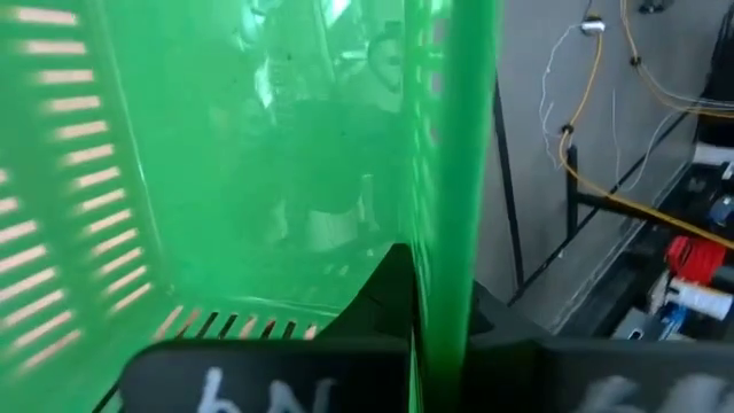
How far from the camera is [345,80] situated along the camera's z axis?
17.9 centimetres

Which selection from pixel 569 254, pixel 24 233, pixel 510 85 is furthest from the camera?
pixel 569 254

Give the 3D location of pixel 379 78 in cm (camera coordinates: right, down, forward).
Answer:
(0.6, -6.0, 17.5)

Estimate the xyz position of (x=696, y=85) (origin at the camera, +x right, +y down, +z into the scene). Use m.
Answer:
(2.836, -1.042, 3.152)

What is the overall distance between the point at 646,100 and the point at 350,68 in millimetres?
3323

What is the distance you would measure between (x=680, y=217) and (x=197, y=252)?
6.428ft

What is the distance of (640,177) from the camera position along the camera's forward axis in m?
2.956

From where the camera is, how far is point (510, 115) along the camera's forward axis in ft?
5.929

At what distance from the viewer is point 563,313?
2.774 m

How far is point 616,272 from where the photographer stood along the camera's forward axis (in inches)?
115.20

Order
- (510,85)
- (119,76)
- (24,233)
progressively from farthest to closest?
(510,85) > (119,76) > (24,233)

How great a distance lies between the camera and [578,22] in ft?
6.403

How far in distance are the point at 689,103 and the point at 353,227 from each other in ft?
13.697

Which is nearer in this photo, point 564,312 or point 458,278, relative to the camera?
point 458,278

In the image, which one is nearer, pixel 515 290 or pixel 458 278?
pixel 458 278

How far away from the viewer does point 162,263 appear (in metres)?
0.233

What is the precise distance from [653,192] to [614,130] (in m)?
1.107

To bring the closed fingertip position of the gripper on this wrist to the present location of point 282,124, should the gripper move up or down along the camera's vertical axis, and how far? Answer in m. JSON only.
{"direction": "up", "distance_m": 0.061}

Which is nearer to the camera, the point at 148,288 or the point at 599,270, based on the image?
the point at 148,288

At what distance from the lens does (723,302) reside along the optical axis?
1.503 metres

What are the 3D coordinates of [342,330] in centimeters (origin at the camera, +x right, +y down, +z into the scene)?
(-0.4, 2.0, 6.1)

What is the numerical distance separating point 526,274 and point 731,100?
8.257 ft

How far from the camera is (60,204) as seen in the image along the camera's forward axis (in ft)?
0.593

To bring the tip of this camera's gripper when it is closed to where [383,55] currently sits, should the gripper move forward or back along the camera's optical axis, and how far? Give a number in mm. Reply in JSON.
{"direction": "forward", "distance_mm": 62}

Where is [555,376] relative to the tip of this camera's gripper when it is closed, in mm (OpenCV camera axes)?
(7, -2, -74)

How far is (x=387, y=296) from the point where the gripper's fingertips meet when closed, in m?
0.036

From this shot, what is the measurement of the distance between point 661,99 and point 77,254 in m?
3.683
